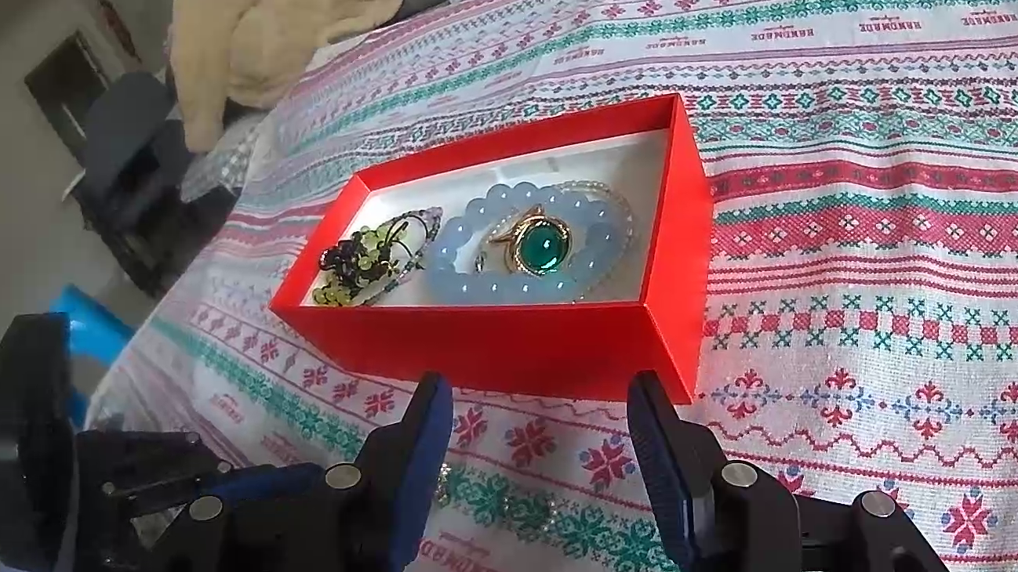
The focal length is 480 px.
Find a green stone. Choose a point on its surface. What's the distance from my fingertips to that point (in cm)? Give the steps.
Where the fingertips would meet: pixel (545, 394), depth ~ 12.9 cm
Green stone: pixel (540, 249), depth ~ 15.8 cm
Forward = object depth - fingertip depth = 15.8 - 12.9 = 2.9 cm
Right of the fingertips ~ -0.1 cm
Down from the fingertips ~ -4.0 cm
Straight-line distance = sqrt(forward**2 + right**2 + down**2) = sqrt(2.9**2 + (-0.1)**2 + (-4.0)**2) = 4.9 cm
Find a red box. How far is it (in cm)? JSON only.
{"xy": [584, 352], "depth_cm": 13.4}
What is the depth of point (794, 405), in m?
0.122
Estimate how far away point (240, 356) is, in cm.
27.0
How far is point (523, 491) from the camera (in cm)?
14.5
